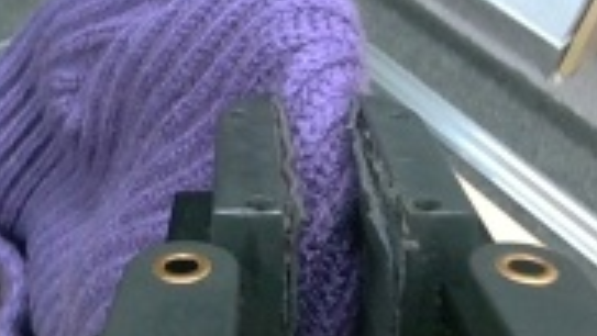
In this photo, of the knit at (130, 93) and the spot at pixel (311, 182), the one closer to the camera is the spot at pixel (311, 182).
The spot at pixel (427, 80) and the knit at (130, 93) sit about 138.9 centimeters from each other.
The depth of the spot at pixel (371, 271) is 8.9 centimeters.
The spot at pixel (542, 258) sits 7.4 centimeters from the camera.
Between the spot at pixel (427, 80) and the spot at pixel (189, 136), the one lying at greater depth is the spot at pixel (427, 80).
